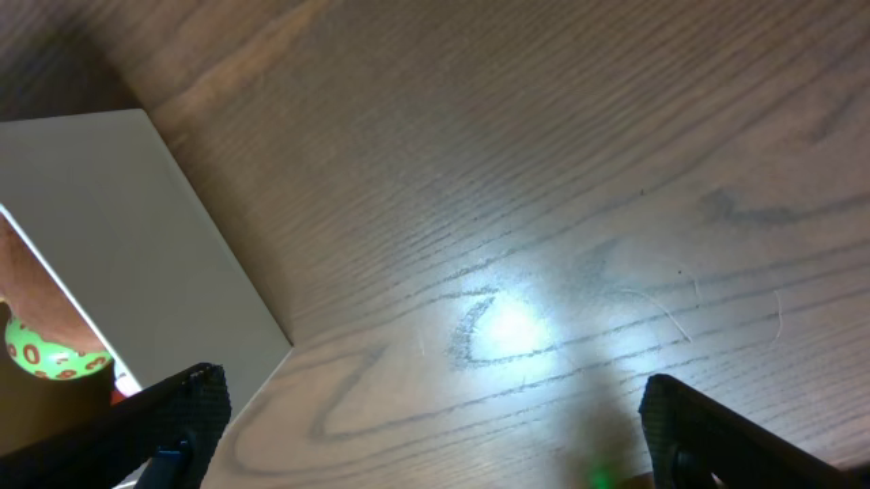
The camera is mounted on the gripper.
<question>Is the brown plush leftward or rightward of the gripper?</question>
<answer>left</answer>
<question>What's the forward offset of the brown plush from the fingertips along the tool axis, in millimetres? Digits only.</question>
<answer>114</answer>
